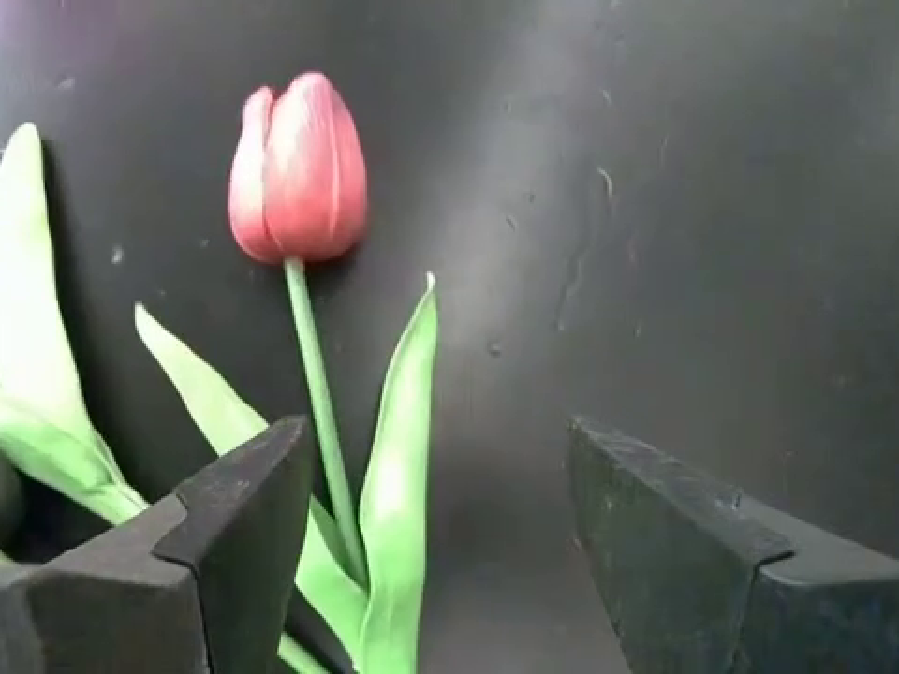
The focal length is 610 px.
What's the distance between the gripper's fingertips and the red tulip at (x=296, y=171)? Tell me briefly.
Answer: About 0.077 metres from the red tulip at (x=296, y=171).
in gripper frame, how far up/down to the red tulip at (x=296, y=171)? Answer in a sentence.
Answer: It's 0.044 metres up.
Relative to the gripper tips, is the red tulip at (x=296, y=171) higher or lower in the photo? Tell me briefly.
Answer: The red tulip at (x=296, y=171) is higher in the photo.
